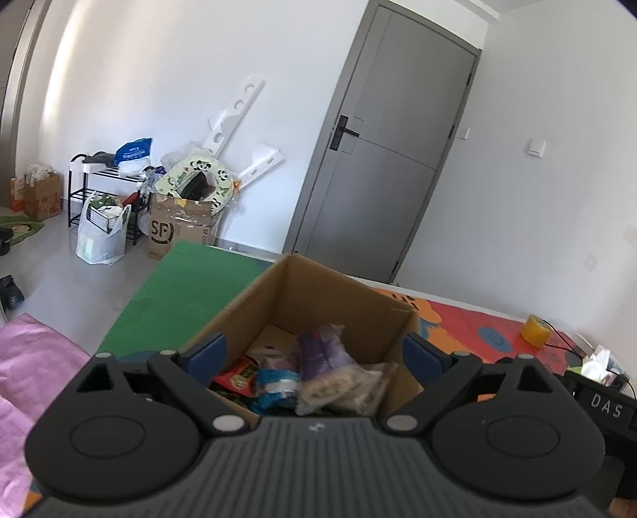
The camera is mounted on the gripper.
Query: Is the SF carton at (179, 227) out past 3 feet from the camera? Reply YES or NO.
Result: YES
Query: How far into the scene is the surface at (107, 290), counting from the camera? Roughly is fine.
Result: 4 feet
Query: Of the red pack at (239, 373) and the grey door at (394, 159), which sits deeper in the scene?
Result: The grey door
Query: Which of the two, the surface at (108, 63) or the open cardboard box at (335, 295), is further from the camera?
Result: The surface at (108, 63)
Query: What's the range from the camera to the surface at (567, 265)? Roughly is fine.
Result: 3 feet
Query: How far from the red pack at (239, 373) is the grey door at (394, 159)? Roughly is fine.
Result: 6 feet
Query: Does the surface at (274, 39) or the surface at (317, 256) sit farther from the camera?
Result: The surface at (317, 256)
